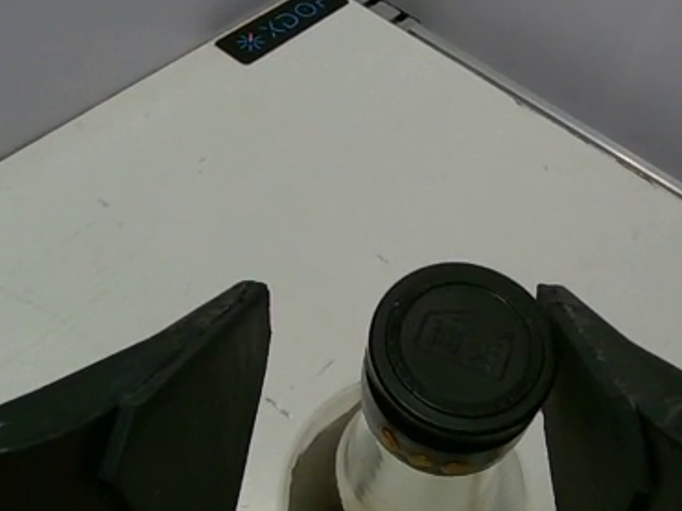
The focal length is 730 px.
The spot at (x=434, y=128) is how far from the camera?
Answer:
19.1 inches.
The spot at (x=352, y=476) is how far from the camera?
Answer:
6.2 inches.
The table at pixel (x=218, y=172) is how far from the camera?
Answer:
17.9 inches.
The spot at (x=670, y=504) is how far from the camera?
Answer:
2.5 inches.
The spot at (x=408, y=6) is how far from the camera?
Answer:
24.0 inches.
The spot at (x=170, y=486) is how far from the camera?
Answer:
3.9 inches.
